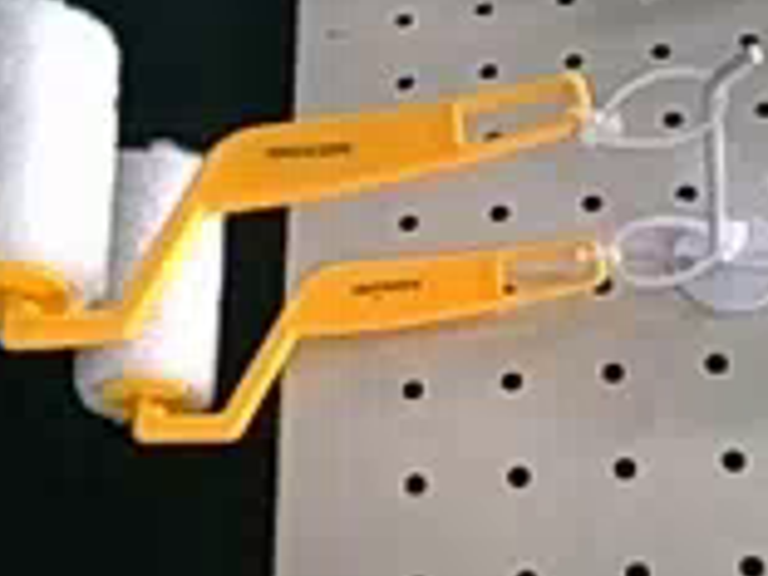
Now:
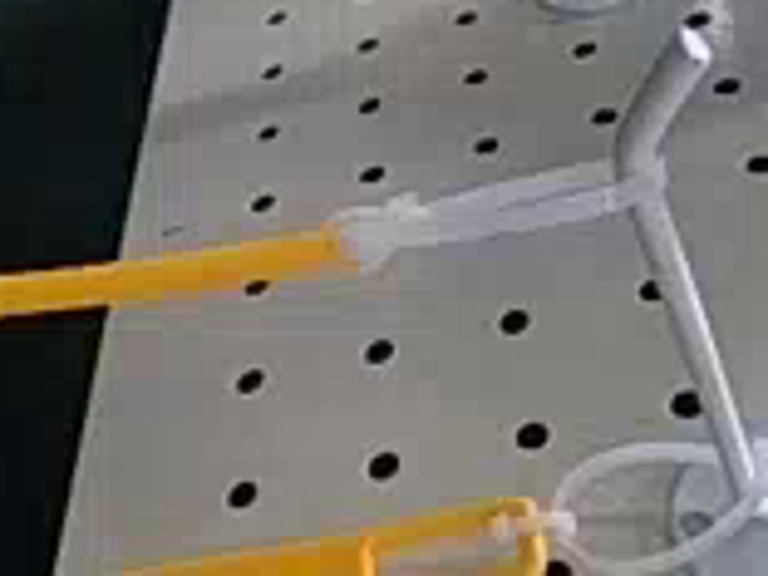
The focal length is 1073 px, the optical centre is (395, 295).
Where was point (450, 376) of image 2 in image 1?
[541, 161]
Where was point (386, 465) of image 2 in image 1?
[500, 213]
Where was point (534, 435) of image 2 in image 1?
[593, 203]
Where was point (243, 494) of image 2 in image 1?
[406, 222]
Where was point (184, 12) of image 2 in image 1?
out of view
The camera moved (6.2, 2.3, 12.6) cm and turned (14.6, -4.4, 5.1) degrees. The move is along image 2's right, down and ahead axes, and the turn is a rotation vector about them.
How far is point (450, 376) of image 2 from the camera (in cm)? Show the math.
In image 1: (541, 161)
Lens distortion: small
With the camera's turn undone = (541, 161) rotated by (-14.6, 4.4, -5.1) degrees = (626, 419)
Disparity in x = 626 − 450 = 176 px
Pixels from centre = 626 − 395 = 231 px
Depth = (focal length × move right − pixels from centre × move ahead) / disparity = (1073 × 6.2 − 231 × 12.6) / 176 = (6652.6 − 2910.6) / 176 = 3742 / 176 = 21.3 cm
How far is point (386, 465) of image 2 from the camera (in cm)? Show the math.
In image 1: (500, 213)
Lens distortion: small
With the camera's turn undone = (500, 213) rotated by (-14.6, 4.4, -5.1) degrees = (591, 476)
Disparity in x = 591 − 386 = 205 px
Pixels from centre = 591 − 395 = 196 px
Depth = (focal length × move right − pixels from centre × move ahead) / disparity = (1073 × 6.2 − 196 × 12.6) / 205 = (6652.6 − 2469.6) / 205 = 4183 / 205 = 20.4 cm
